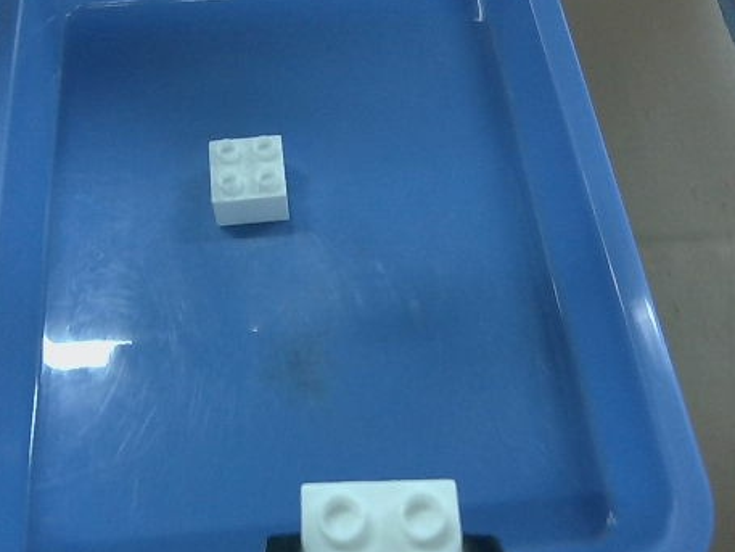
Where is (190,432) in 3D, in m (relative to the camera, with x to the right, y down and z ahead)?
(-0.069, 0.061, 0.283)

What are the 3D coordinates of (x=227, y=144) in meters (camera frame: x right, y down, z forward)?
(-0.061, -0.058, 0.325)

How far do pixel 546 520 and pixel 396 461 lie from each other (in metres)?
0.059

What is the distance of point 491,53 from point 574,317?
0.149m

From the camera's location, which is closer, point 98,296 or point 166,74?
point 98,296

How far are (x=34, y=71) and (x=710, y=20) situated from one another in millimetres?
343

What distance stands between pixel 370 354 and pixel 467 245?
0.067 m

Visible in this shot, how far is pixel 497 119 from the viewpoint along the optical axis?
1.188ft

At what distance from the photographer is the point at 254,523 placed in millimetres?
268

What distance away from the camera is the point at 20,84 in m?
0.331

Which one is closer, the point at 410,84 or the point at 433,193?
the point at 433,193

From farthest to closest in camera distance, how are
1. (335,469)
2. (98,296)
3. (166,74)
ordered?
(166,74) → (98,296) → (335,469)

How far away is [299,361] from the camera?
0.300m

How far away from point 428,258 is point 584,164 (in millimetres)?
75

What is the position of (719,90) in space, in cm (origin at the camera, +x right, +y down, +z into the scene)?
(17.4, -9.1, 38.0)

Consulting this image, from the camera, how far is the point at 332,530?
0.474 ft

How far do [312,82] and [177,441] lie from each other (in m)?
0.187

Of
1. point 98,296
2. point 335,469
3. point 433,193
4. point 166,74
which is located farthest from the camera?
point 166,74

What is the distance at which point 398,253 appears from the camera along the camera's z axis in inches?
12.80

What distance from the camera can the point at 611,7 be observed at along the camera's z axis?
1.332ft

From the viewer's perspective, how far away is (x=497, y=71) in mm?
376

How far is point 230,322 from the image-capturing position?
306 millimetres

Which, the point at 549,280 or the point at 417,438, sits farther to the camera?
the point at 549,280
